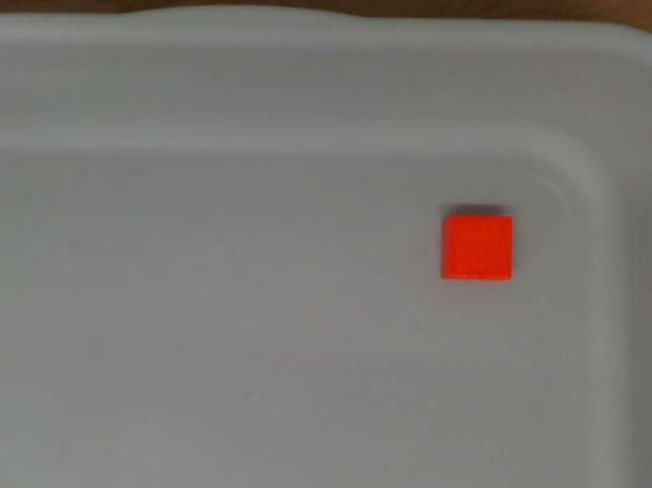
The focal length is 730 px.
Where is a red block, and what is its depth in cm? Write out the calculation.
Pixel: (476, 240)
Endpoints: (443, 247), (511, 247)
Size in pixels = 511 - 443 = 68 px
Actual size ≈ 4.7 cm
Depth = focal length · actual size / size in pixels = 730 · 4.7 / 68 = 50.5 cm
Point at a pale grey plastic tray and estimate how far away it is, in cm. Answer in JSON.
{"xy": [182, 320], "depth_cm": 52.7}
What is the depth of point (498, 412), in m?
0.53
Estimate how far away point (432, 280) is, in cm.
53.5
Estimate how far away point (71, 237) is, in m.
0.53
